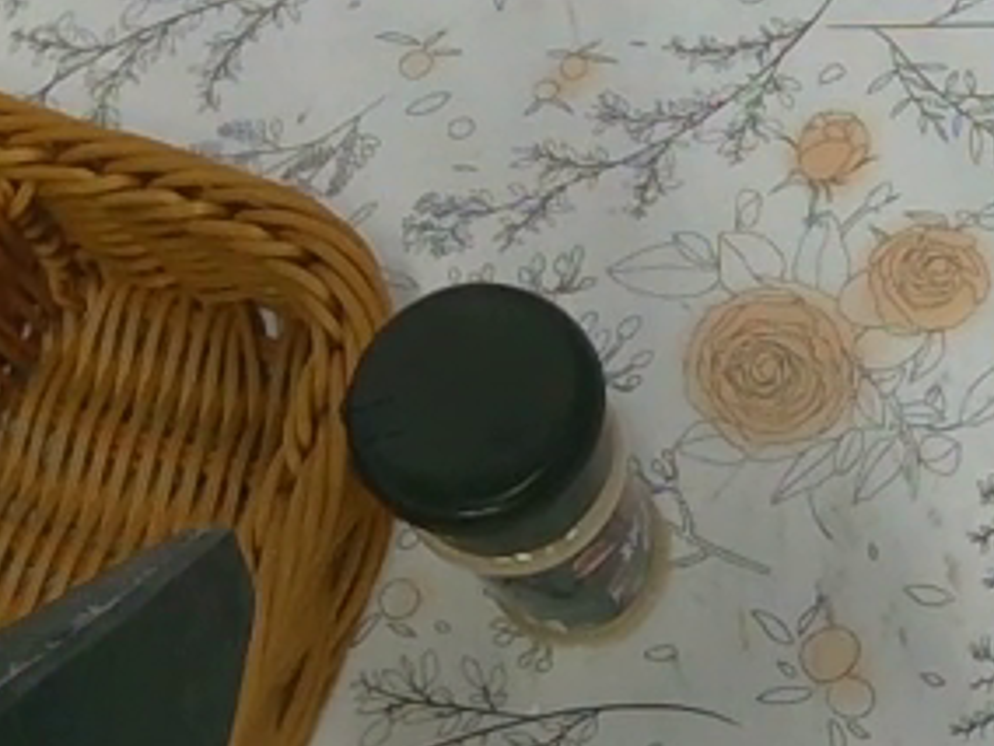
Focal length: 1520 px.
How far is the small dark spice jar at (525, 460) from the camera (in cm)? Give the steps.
True size ≈ 3.6 cm
Edge pixels: (389, 511), (613, 429)
Size in the image = √((613 - 389)² + (511 - 429)²) = 239 px
Distance from the camera = focal length × true size / size in the image = 1520 × 3.6 / 239 = 22.9 cm
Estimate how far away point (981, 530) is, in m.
0.322
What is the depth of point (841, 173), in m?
0.355
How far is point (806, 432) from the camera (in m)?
0.335
